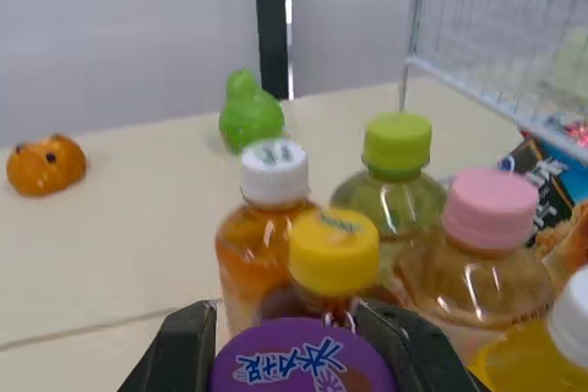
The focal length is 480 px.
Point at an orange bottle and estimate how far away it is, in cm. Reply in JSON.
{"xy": [251, 238], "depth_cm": 21.4}
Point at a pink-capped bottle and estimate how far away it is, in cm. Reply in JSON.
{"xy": [467, 275], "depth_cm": 17.5}
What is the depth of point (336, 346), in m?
0.080
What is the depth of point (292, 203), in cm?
20.7
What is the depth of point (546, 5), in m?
0.192
